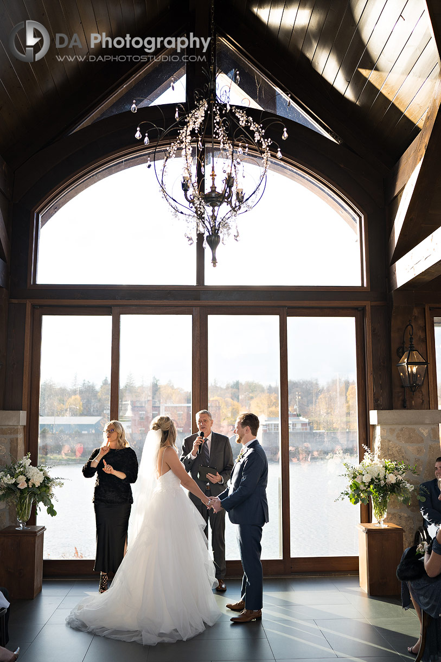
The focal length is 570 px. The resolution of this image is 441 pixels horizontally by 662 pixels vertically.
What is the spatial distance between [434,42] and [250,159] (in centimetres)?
217

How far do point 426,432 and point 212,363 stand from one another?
214 cm

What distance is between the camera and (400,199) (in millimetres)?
5426

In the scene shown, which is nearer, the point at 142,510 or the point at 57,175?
the point at 142,510

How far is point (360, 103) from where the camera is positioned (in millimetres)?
5488

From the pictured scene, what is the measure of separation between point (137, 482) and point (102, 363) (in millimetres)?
1544

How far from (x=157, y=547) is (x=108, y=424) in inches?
46.3

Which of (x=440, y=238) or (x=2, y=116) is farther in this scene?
(x=2, y=116)

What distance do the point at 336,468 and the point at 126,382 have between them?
2.22 m

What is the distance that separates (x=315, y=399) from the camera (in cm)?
564

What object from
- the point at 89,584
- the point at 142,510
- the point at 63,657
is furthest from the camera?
the point at 89,584

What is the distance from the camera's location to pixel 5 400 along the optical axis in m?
5.38

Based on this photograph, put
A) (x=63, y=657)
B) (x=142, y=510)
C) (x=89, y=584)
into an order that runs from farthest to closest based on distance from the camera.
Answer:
(x=89, y=584) > (x=142, y=510) > (x=63, y=657)

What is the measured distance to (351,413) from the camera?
5652 mm

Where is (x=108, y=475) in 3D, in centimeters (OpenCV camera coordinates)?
(-92, 118, 463)

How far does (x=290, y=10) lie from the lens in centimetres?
524

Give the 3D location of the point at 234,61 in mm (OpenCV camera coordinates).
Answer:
(151, -2882, 6039)

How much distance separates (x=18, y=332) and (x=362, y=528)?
12.0ft

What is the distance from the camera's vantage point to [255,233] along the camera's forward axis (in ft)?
19.2

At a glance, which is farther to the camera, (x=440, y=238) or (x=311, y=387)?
(x=311, y=387)

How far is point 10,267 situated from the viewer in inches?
218

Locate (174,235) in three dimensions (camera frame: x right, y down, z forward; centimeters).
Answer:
(-47, -98, 580)

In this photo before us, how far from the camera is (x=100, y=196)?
585 centimetres
